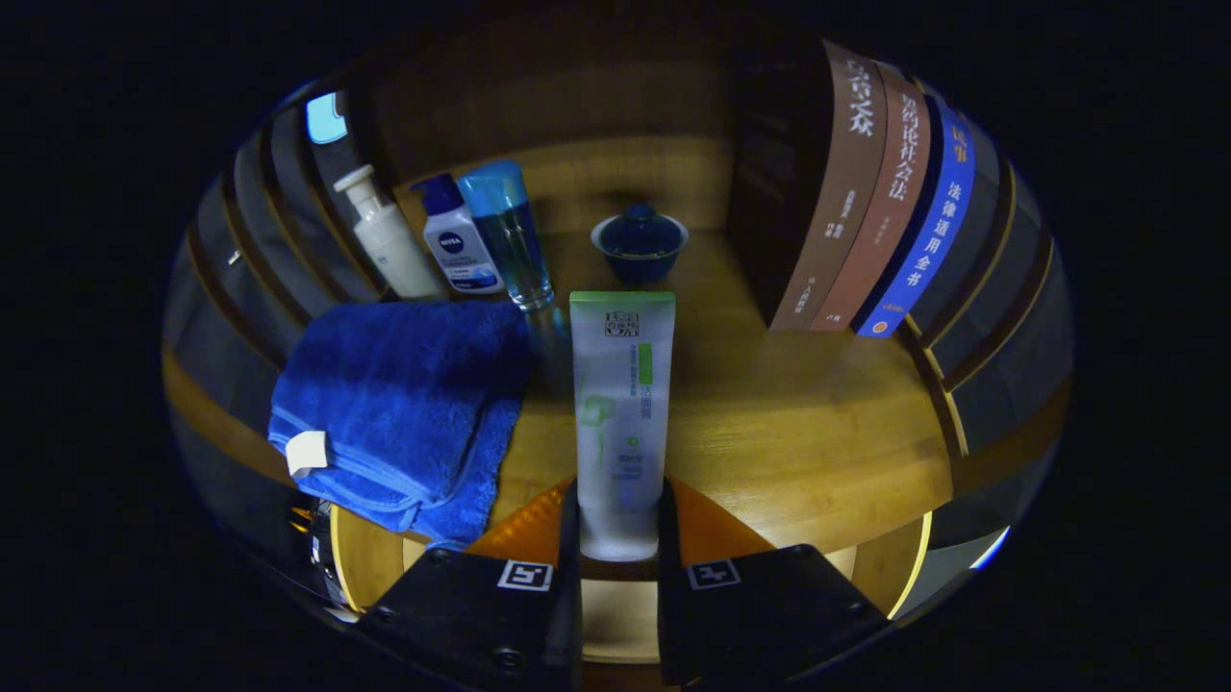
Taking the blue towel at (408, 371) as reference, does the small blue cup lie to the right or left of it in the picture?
Right

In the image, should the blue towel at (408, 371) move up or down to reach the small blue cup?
Up

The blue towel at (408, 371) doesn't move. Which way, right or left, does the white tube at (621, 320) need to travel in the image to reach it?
Left

